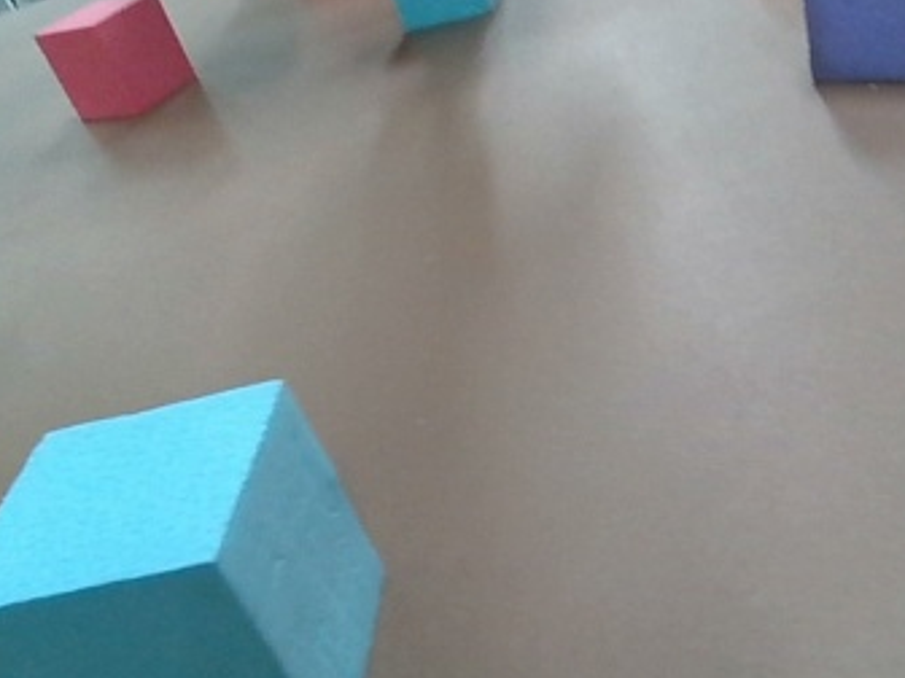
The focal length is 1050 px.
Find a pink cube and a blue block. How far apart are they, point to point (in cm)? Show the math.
Pink cube: pixel (117, 55), depth: about 67.5 cm
Blue block: pixel (165, 593), depth: about 18.8 cm
Gap in the image plane: about 35.1 cm
Depth gap = 67.5 - 18.8 = 48.7 cm
Straight-line distance = sqrt(gap in the image plane^2 + depth gap^2) = sqrt(35.1^2 + 48.7^2) = 60.0 cm
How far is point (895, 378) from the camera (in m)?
0.28
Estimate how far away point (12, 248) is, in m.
0.55
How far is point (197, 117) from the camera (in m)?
0.65
